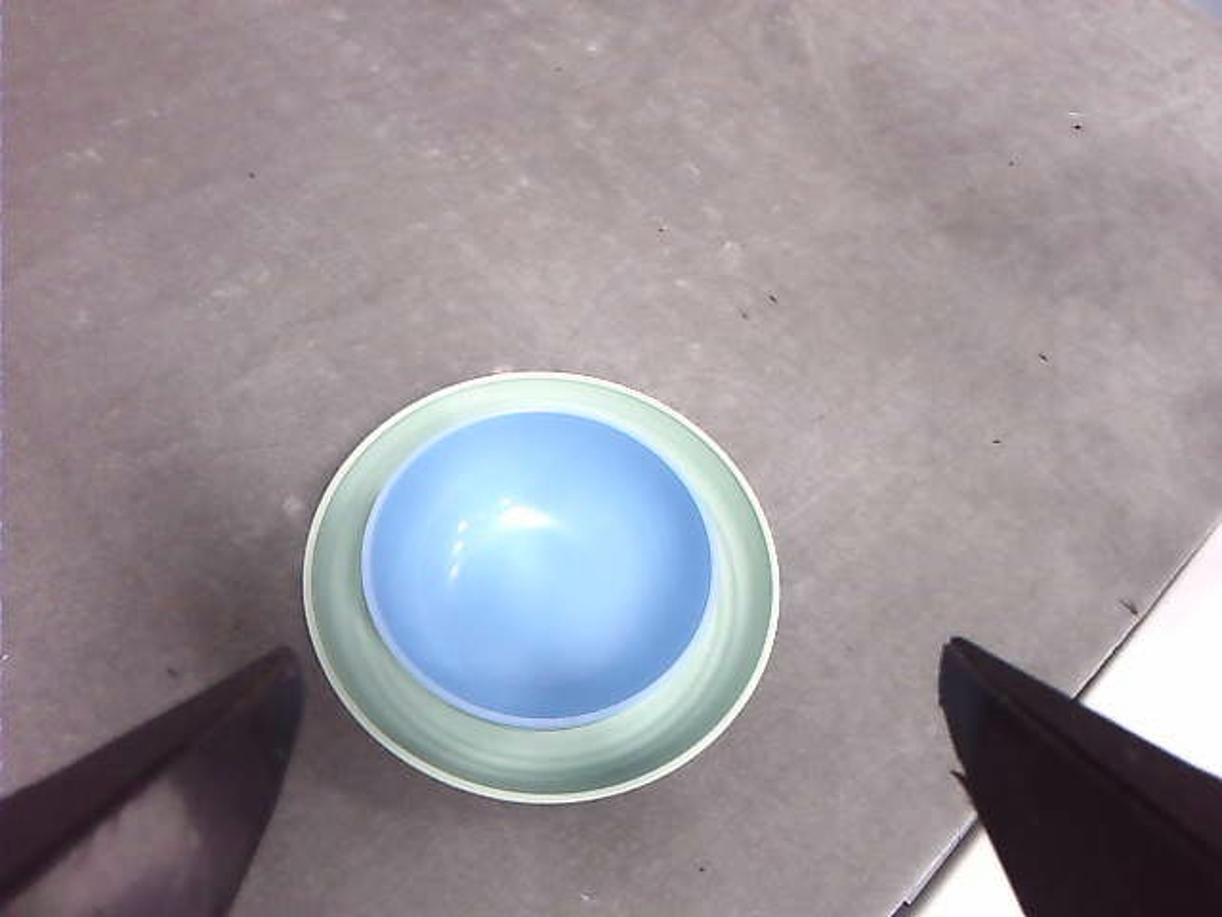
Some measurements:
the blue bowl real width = 13.8cm.
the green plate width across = 20.0cm.
